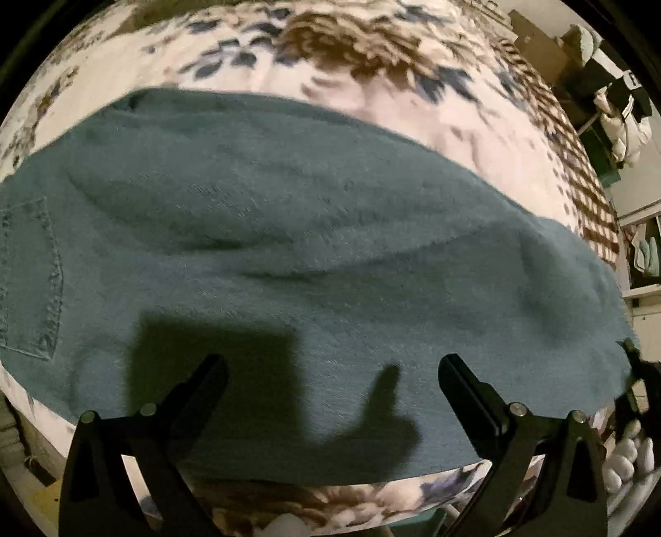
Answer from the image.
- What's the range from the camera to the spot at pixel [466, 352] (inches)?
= 4.7
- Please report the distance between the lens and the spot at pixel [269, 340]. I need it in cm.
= 10.6
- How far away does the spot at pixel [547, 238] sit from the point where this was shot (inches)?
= 5.3
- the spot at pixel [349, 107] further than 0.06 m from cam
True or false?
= True.
